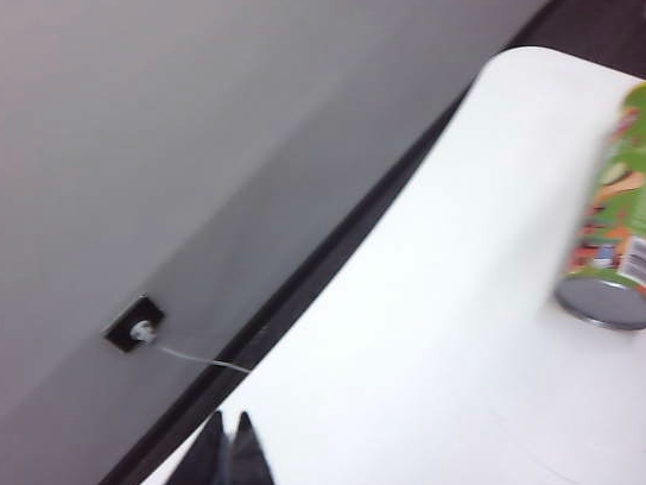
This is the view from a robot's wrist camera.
> Tell me whether the can sits left of the fingers.
(1) No (2) Yes
1
> Going 530 mm along the direction the fingers point: short of the can still?
(1) Yes (2) No
2
